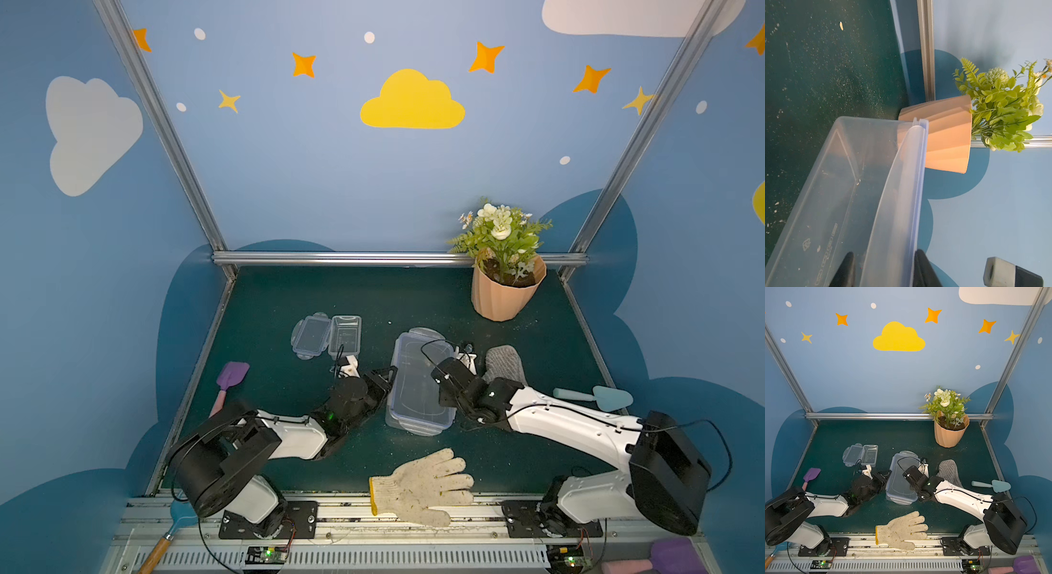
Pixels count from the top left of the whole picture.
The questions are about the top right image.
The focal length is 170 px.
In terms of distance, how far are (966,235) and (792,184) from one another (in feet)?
2.105

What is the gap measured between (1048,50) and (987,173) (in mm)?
410

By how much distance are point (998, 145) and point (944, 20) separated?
303mm

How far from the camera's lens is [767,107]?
0.111 meters

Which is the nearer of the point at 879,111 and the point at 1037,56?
the point at 879,111

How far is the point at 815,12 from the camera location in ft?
0.517

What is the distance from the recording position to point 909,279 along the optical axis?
78mm

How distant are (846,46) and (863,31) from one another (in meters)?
0.062

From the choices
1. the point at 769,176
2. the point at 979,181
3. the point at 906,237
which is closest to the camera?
the point at 906,237

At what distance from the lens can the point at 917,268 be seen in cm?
7.8

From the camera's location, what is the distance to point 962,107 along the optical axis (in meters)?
0.418

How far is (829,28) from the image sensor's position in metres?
0.178

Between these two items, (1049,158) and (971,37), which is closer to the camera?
(971,37)

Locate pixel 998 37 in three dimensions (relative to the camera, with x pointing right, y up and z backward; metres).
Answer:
(0.195, 0.219, -0.431)

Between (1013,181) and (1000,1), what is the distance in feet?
1.792

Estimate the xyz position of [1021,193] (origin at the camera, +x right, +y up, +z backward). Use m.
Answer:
(0.400, -0.172, -0.672)

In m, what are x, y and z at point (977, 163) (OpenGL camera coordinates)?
(0.275, -0.080, -0.745)

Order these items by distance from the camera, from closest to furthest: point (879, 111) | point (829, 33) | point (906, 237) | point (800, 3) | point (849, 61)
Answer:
point (906, 237) < point (800, 3) < point (829, 33) < point (849, 61) < point (879, 111)

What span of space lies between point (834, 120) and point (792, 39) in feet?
0.257

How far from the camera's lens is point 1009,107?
39.3cm

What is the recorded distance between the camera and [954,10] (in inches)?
15.34

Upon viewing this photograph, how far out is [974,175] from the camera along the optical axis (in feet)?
2.377

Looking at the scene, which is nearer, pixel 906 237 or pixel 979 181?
pixel 906 237
